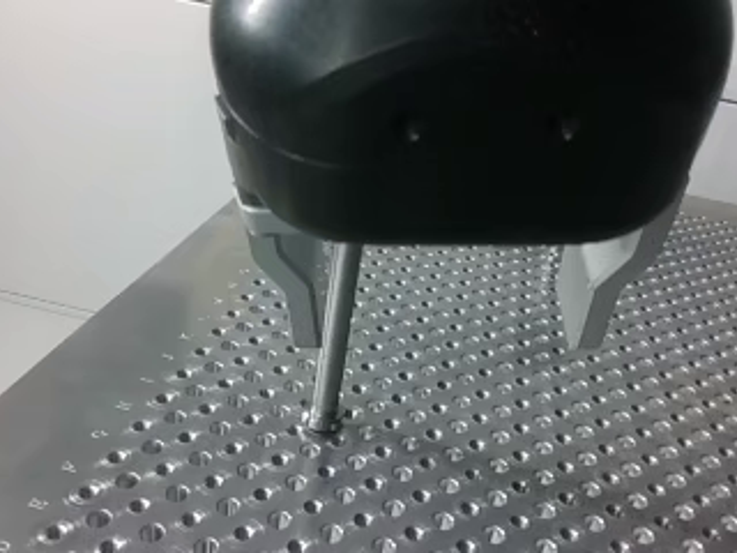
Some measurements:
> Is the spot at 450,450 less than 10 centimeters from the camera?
No.
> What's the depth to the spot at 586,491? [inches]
Roughly 11.9 inches from the viewpoint.
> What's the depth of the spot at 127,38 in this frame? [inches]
Depth: 48.5 inches.
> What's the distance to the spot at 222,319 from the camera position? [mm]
378 millimeters or so.
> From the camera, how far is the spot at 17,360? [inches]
I'd estimate 54.1 inches.
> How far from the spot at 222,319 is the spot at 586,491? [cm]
They're about 20.3 centimeters apart.
